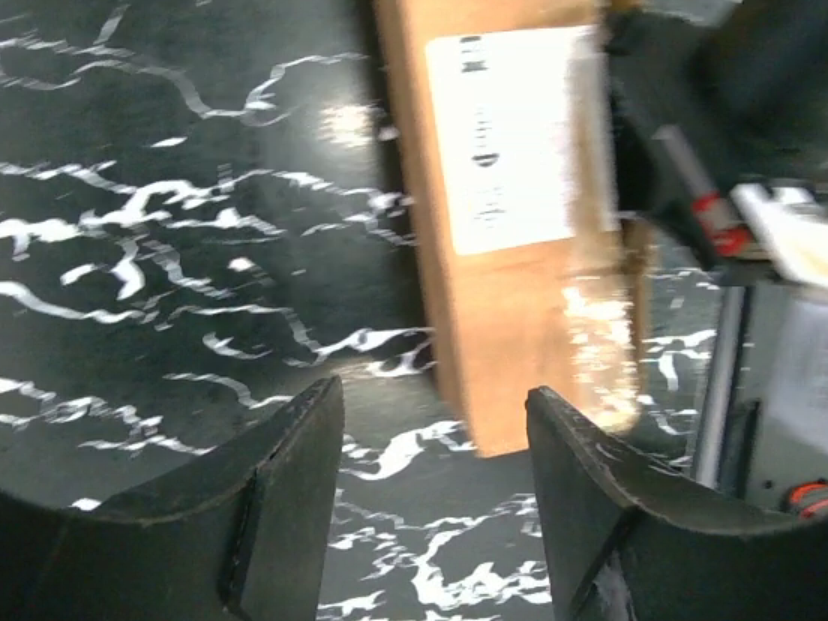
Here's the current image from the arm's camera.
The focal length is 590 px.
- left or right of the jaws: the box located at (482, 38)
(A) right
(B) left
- A
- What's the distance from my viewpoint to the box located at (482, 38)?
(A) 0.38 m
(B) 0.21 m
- B
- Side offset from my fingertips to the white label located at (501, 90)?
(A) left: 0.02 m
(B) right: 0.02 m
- B
